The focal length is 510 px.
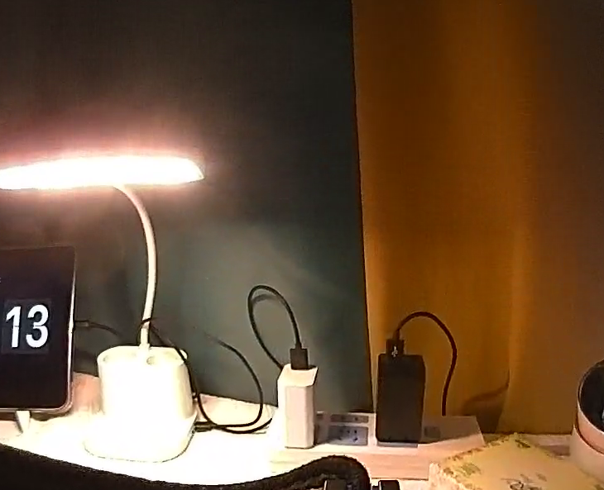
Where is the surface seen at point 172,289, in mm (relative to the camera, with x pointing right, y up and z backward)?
(-128, -40, -493)

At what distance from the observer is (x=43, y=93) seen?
506 millimetres

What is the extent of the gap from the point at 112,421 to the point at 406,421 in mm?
280

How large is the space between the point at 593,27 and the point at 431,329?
0.991 feet

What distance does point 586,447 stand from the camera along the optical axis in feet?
0.971

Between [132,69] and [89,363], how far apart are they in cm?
32.8

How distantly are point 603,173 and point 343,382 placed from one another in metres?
0.307

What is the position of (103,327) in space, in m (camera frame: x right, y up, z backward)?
(-0.223, -0.083, -0.536)

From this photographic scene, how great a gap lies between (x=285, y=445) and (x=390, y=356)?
0.113 metres

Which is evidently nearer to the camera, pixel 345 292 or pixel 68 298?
pixel 345 292

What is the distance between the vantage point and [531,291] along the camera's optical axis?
38.5 centimetres

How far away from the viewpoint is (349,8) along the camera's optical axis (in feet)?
1.357

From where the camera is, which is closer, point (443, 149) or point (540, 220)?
point (540, 220)

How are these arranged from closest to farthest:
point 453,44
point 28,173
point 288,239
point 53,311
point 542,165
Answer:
point 28,173 < point 542,165 < point 453,44 < point 288,239 < point 53,311

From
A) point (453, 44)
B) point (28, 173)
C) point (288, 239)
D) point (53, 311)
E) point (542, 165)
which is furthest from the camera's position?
point (53, 311)

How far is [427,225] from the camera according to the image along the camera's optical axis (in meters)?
0.435

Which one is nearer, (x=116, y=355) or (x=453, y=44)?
(x=453, y=44)

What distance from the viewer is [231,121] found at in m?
0.450

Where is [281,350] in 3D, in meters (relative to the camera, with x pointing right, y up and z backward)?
(-0.020, -0.100, -0.476)

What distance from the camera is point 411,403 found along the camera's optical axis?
15.35 inches

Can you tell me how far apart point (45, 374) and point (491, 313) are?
447mm

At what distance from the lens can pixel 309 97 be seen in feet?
1.426

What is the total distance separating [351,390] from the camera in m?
0.480
